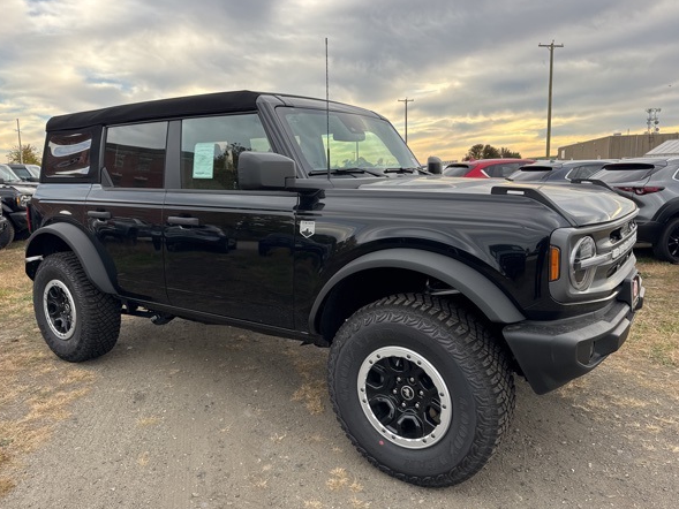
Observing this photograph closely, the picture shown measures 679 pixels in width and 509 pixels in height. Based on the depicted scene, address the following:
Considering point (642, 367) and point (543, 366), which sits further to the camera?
point (642, 367)

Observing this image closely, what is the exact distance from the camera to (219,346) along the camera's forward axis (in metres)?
4.56

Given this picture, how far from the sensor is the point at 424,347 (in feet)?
7.93

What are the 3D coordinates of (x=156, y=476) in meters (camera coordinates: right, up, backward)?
(-0.95, -1.15, -2.67)

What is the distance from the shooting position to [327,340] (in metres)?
2.97

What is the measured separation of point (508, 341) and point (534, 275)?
12.2 inches

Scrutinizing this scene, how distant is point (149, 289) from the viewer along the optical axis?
11.8 feet

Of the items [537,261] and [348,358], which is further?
[348,358]

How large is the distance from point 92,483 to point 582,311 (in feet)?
8.29

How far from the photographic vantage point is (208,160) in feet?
11.0

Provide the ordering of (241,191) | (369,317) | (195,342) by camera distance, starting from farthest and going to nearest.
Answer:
(195,342), (241,191), (369,317)

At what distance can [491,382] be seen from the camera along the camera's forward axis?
91.1 inches

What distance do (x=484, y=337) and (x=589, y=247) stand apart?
2.02 feet

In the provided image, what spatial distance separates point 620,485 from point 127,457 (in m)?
2.58

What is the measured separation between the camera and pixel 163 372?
4.01 meters

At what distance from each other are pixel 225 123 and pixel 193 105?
30 cm

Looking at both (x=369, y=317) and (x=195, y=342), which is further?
(x=195, y=342)

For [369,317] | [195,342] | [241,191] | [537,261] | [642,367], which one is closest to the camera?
[537,261]

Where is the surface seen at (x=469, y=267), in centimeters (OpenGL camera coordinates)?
(60, -6, -237)

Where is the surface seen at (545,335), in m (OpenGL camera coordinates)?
(0.88, -0.35, -2.20)

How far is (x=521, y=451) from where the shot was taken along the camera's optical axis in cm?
285

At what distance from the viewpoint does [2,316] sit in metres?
5.67

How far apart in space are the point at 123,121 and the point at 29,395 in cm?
207
